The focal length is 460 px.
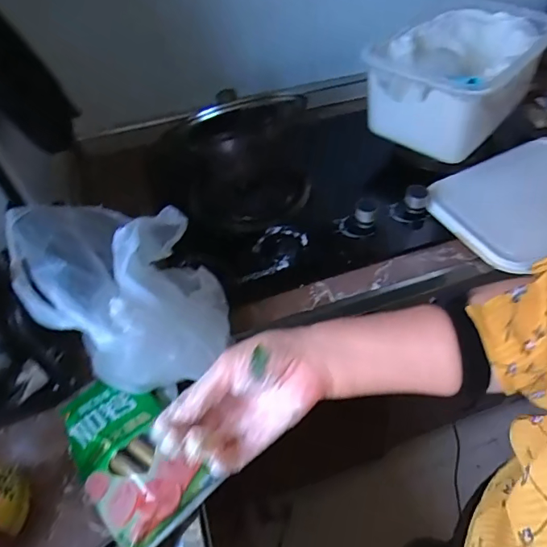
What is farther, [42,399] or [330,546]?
[330,546]

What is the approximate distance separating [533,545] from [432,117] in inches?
22.85

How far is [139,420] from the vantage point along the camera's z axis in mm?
548

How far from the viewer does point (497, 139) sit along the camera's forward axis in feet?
2.64

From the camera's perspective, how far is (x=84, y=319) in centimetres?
48.9

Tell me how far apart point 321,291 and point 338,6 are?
0.79m

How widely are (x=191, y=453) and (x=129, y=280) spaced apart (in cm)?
23.2

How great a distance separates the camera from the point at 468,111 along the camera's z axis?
64.1cm

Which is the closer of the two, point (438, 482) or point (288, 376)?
point (288, 376)

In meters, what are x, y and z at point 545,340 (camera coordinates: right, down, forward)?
(0.188, 0.046, 0.305)

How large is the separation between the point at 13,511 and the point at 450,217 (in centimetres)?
65.9

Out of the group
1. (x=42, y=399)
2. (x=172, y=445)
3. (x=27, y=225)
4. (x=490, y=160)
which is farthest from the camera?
(x=490, y=160)

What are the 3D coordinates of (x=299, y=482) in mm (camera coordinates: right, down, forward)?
(71, 537, 1222)

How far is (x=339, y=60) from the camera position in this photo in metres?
1.29

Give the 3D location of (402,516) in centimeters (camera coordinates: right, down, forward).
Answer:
(31.9, 59.5, 114.3)

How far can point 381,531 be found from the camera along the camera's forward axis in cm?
114.7

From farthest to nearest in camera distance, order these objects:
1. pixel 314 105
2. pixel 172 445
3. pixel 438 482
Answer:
1. pixel 438 482
2. pixel 314 105
3. pixel 172 445

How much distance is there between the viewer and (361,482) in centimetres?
119.6

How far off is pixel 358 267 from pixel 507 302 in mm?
367

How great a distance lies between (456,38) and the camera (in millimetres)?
769

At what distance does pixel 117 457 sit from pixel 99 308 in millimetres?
166

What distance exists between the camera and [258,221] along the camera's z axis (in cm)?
76.4

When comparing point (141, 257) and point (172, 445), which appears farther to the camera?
point (141, 257)
